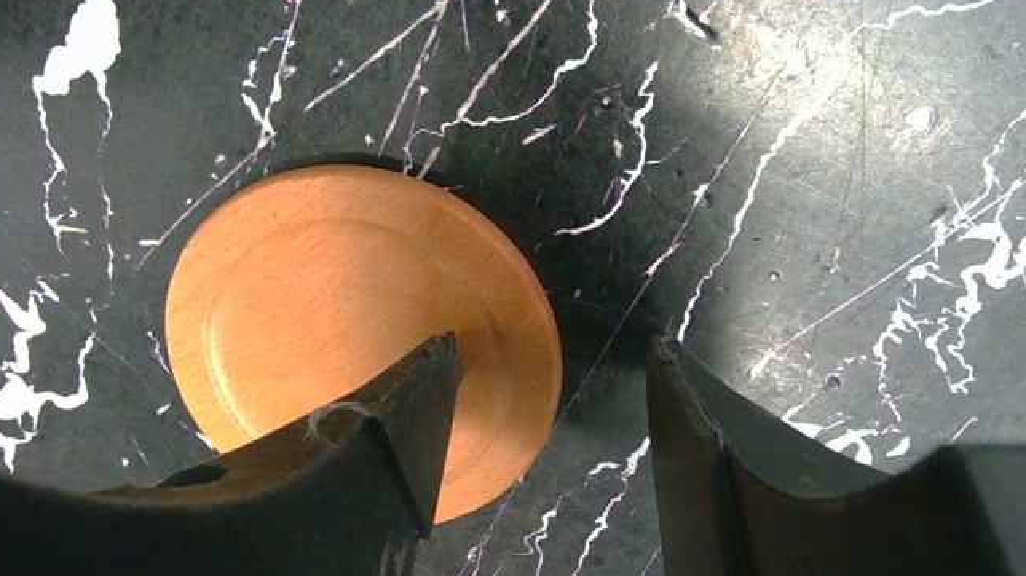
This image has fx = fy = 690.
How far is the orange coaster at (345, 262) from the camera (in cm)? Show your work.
Actual size ≈ 8.8 cm
Edges: (175, 267), (558, 394)
Apparent size = √((558 - 175)² + (394 - 267)²) = 404 px
Distance = focal length × actual size / apparent size = 690 × 8.8 / 404 = 15.0 cm
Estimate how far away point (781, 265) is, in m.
0.147
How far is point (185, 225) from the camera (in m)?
0.154
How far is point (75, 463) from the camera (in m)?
0.180
